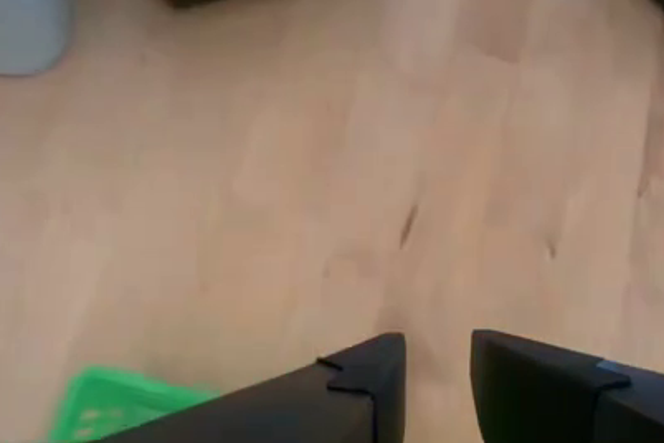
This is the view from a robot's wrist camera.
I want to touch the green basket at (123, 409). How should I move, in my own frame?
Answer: Left 12.2 centimeters, then down 7.9 centimeters, then forward 9.7 centimeters
